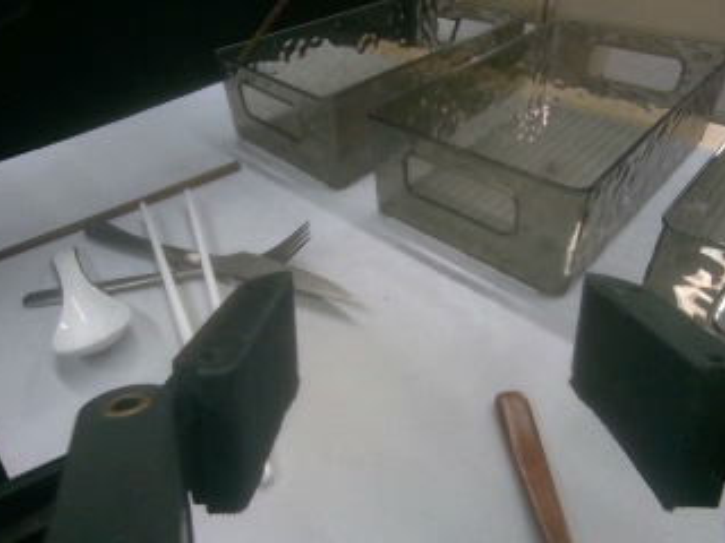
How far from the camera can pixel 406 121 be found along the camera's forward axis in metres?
0.348

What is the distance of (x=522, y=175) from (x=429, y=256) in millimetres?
93

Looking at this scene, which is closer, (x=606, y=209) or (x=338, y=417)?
(x=338, y=417)

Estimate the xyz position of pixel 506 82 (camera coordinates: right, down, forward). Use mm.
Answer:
(127, -166, 424)

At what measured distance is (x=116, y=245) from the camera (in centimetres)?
36.4

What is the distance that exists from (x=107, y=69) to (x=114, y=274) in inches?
17.21

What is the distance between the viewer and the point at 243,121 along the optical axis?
447 mm

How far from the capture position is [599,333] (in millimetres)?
88

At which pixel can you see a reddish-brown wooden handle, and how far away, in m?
(533, 467), 0.208 m

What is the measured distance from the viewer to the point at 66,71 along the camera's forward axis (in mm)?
625

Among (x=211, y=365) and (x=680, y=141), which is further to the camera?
(x=680, y=141)

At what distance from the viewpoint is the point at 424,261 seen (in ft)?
1.061

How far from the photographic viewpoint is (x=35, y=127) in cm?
62.4

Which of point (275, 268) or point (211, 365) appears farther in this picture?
point (275, 268)

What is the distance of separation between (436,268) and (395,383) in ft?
0.302

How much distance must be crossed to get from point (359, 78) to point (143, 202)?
27.9 cm

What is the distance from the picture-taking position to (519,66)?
43.0cm

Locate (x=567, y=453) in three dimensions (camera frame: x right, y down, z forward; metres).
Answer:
(0.093, 0.083, 0.217)
